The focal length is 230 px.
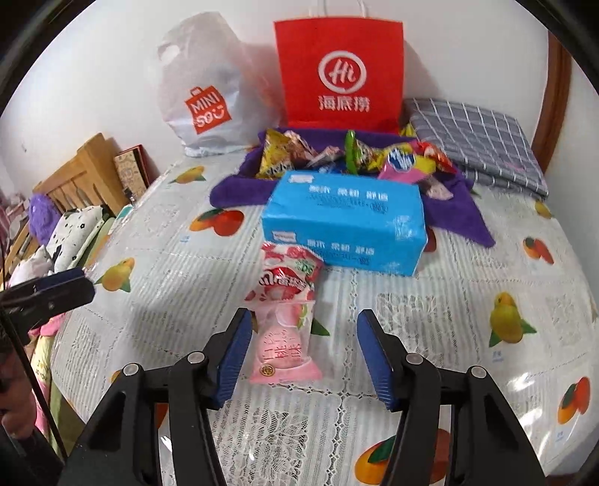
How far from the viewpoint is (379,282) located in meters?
0.216

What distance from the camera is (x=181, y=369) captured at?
2.56 inches

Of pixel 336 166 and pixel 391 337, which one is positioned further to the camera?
pixel 336 166

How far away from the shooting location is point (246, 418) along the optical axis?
5.64 inches

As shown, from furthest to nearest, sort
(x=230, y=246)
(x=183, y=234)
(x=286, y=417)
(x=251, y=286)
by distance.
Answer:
1. (x=183, y=234)
2. (x=230, y=246)
3. (x=251, y=286)
4. (x=286, y=417)

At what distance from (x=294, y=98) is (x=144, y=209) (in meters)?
0.350

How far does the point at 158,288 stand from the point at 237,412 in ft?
0.555

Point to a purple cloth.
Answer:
(232, 191)

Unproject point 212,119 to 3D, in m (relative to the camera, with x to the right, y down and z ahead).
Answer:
(-0.184, -0.270, 0.377)

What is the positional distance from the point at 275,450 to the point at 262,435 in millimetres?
16

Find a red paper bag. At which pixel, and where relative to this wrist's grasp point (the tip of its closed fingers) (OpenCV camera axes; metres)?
(341, 71), offset (0.063, -0.357, 0.177)

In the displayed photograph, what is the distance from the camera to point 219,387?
0.064 m

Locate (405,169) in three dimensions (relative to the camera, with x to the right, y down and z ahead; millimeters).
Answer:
(126, -107, 255)

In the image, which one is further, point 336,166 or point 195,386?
point 336,166

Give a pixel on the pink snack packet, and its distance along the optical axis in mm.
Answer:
[285,325], 171 mm

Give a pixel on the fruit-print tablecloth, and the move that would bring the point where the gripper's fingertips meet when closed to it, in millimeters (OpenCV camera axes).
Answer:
[449,310], offset (141, 19, 59)

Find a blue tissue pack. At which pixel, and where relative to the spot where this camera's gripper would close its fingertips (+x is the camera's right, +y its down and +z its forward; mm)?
[344,228], offset (34, -59, 67)

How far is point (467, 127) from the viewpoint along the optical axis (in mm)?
353

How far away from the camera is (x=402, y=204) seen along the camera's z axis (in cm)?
20.1

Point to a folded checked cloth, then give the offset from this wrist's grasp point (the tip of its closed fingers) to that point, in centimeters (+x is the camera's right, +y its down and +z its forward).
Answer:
(476, 138), offset (35.5, -27.7, 20.5)

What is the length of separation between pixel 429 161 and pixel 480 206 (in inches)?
4.82

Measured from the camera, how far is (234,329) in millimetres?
95

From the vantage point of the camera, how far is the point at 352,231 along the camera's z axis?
196mm
